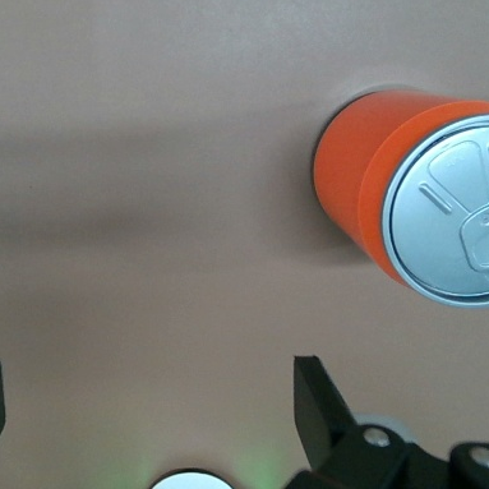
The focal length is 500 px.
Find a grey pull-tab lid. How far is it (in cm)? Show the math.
Pixel: (483, 207)
Endpoints: (484, 116), (484, 304)
Apparent span = 304 - 116 = 188 px
Actual span: about 16.1 cm
Depth = focal length * actual span / apparent span = 500 * 16.1 / 188 = 42.8 cm
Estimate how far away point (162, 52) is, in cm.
56.5
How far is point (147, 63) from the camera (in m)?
0.569
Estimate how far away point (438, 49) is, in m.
0.554
